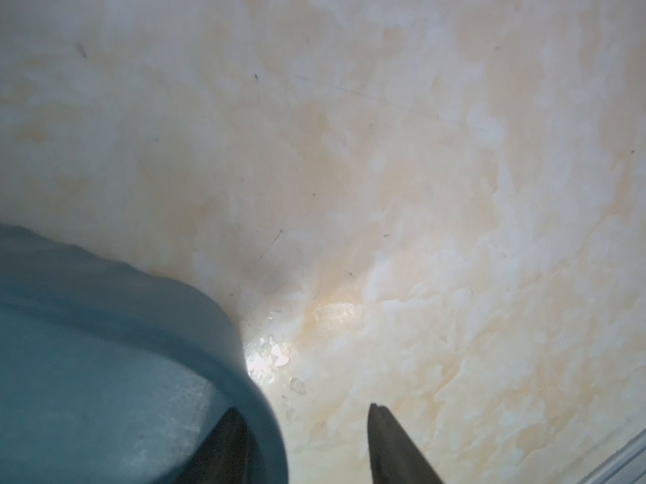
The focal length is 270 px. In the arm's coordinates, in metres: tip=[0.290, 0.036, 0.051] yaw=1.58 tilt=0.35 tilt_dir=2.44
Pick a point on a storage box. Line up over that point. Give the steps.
Storage box: pixel (51, 357)
Where the gripper would land: (291, 350)
Offset right in the picture ≈ -0.098 m
Offset up in the picture ≈ 0.011 m (measured in the arm's xy plane; from this camera angle, the point appears below the landing spot)
Picture right, in the arm's axes = (cos(yaw), sin(yaw)) = (cos(1.58), sin(1.58)) = (-0.009, 1.000)
Picture up, in the arm's axes = (-sin(yaw), cos(yaw)) = (-1.000, -0.009)
Move = offset right × picture right + offset up × picture up = -0.098 × (-0.009, 1.000) + 0.011 × (-1.000, -0.009) = (-0.010, -0.098) m
New position = tip + move = (0.290, 0.036) + (-0.010, -0.098) = (0.280, -0.062) m
Distance to move = √((-0.010)² + (-0.098)²) = 0.099 m
Already lined up (within 0.02 m)? 0.099 ≥ 0.02, so no
